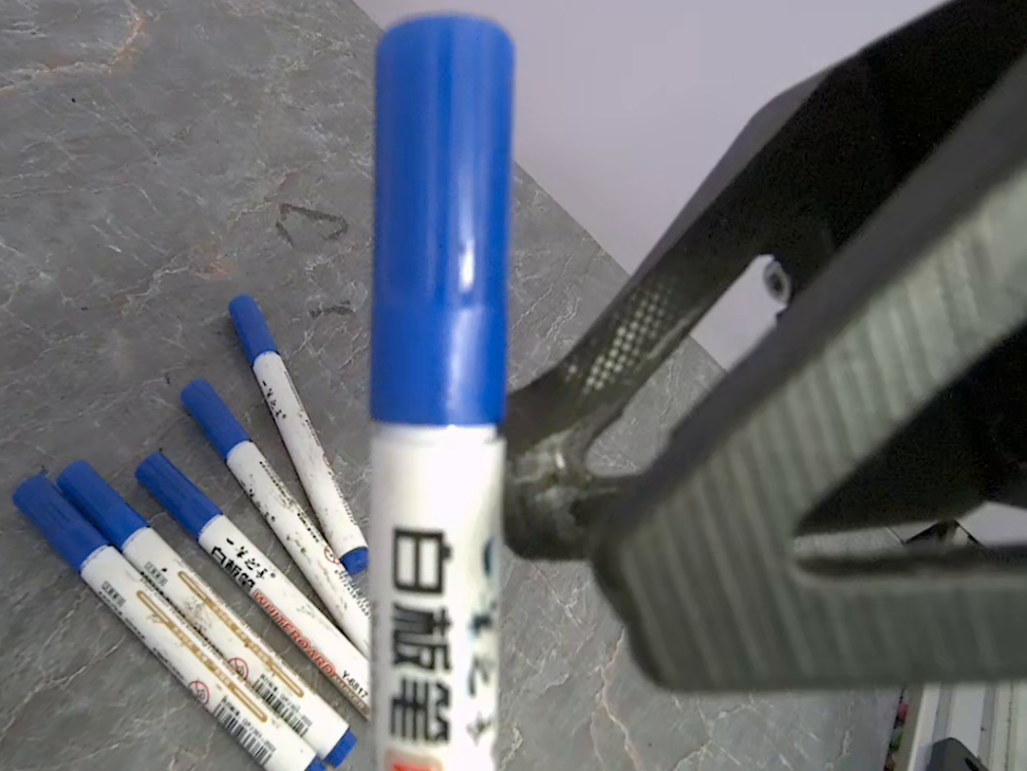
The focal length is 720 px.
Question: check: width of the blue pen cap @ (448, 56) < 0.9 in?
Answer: yes

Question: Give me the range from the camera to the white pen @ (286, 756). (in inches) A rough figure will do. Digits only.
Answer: 9

